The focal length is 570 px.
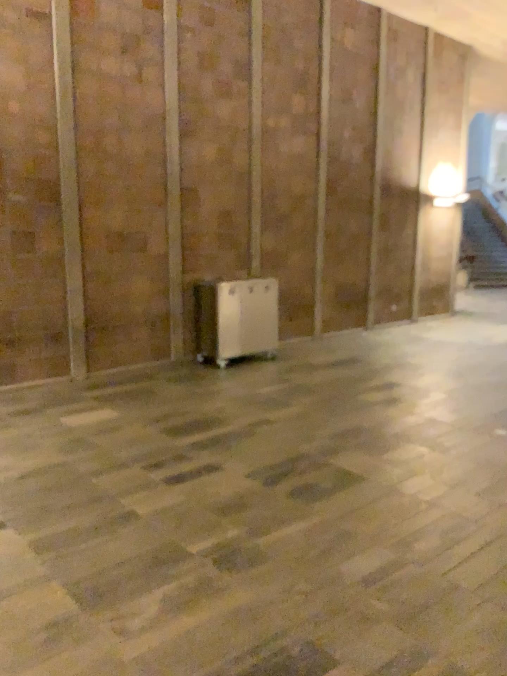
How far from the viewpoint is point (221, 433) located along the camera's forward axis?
14.6 feet

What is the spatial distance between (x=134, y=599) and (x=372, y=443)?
230cm

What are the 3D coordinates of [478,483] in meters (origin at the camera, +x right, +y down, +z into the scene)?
(1.41, 0.93, 3.60)

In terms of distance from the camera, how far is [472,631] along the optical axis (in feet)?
7.43

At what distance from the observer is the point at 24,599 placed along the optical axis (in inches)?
95.7

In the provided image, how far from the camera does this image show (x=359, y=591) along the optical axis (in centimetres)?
251

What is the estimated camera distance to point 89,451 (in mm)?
4043

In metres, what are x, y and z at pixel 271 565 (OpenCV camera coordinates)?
(0.08, 1.08, 2.69)

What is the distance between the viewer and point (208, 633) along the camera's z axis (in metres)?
2.23

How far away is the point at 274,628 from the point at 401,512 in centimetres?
123

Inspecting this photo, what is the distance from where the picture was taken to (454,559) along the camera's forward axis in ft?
9.07

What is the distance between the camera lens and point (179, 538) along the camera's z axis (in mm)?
2916

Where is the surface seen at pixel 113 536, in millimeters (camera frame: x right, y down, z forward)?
(-729, 1034, 2939)

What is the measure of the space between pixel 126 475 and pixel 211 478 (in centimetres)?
55

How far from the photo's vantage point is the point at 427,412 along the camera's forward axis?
193 inches

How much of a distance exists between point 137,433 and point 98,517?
1.32m
